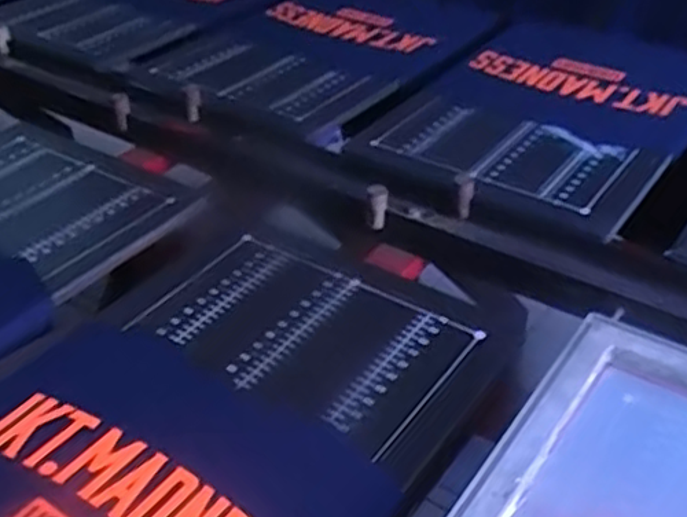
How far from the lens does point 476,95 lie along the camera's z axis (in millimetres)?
1249

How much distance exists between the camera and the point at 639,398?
74.3 centimetres

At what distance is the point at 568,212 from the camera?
3.259 feet

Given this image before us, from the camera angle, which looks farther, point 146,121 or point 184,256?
point 146,121

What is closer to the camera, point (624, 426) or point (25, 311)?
point (624, 426)

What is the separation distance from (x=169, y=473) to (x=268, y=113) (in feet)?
2.136

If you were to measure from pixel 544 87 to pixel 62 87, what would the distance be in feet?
2.562

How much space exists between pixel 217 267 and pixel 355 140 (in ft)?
1.058

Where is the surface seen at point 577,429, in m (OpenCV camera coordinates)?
(0.211, 0.154, 0.722)

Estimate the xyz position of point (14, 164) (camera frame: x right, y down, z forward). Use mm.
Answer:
(-445, -127, 1092)

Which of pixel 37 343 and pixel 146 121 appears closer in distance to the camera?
pixel 37 343

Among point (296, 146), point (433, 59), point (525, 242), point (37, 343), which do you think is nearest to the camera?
point (37, 343)

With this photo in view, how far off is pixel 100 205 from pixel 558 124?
2.110 ft

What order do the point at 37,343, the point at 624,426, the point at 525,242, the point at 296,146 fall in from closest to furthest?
the point at 624,426 < the point at 37,343 < the point at 525,242 < the point at 296,146

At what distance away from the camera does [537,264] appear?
2.909ft

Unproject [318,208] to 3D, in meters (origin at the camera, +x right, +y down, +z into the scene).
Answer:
(-0.034, -0.067, 1.079)

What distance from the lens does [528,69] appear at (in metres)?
1.300

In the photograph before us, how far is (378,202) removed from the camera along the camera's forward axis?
93.8cm

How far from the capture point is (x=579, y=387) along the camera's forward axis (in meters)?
0.731

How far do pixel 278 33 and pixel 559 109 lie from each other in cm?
52.6

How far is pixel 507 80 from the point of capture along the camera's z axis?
50.23 inches

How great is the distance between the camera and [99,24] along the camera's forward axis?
4.851 ft

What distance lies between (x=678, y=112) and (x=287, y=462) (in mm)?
818
